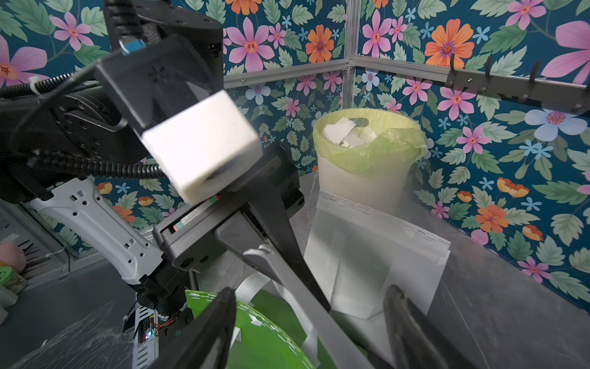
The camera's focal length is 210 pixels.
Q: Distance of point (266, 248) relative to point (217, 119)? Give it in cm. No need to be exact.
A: Around 8 centimeters.
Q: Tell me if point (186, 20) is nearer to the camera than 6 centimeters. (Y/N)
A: N
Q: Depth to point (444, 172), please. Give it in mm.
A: That's 639 millimeters.
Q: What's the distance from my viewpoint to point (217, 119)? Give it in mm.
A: Depth: 65 millimeters.
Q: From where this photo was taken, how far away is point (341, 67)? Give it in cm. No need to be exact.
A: That's 79 centimeters.
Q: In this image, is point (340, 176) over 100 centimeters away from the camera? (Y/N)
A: N
